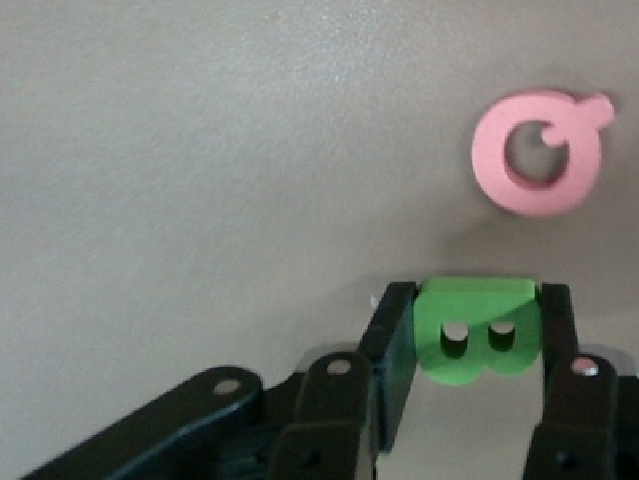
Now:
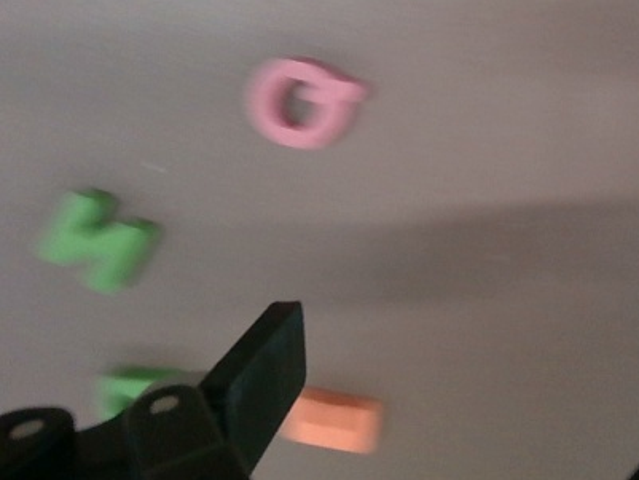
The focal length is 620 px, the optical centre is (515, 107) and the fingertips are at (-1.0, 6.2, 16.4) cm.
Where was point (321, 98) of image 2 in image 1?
[562, 134]
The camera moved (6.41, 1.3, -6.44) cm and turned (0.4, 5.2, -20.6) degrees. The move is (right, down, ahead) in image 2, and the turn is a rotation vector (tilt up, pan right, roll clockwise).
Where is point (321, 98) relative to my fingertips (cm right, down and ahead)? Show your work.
In image 1: (562, 134)
Lens distortion: small
Without the rotation = (562, 134) rotated by (-0.4, -5.2, 20.6) degrees = (494, 143)
Parallax in x = 494 - 321 = 173 px
Pixels from centre = 494 - 515 = -21 px
Depth = (focal length · move right - pixels from centre · move ahead) / parallax = (620 · 6.41 - (-21) · (-6.44)) / 173 = (3974.2 - 135.24) / 173 = 3838.96 / 173 = 22.2 cm
Right of the camera = (x - centre x) · depth / focal length = (321 - 515) · 22.2 / 620 = -6.9 cm
Down from the camera = (y - centre y) · depth / focal length = (98 - 107) · 22.2 / 620 = -0.3 cm
Offset = (right, down, depth) - fingertips = (-6.9, -0.3, 22.2) - (-1.0, 6.2, 16.4) = (-5.9, -6.5, 5.8) cm
Would the fingertips close on that exact spot? no
